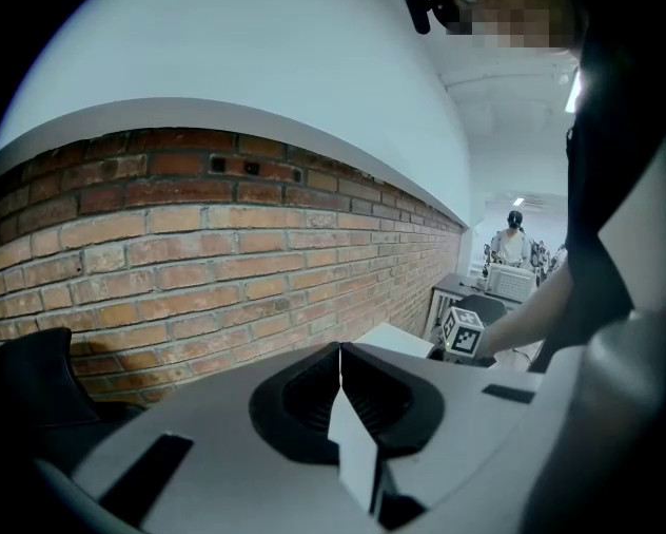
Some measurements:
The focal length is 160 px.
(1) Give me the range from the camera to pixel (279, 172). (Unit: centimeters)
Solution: 35.6cm.
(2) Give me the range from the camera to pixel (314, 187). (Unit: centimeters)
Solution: 42.8cm.
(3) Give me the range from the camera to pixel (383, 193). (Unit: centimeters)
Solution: 63.7cm.
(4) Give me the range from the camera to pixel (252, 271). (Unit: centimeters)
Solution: 36.4cm.
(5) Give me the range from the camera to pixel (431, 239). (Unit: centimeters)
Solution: 114.4cm.
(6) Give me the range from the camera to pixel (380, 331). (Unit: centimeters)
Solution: 75.4cm.
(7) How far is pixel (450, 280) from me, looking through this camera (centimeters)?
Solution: 156.2cm.
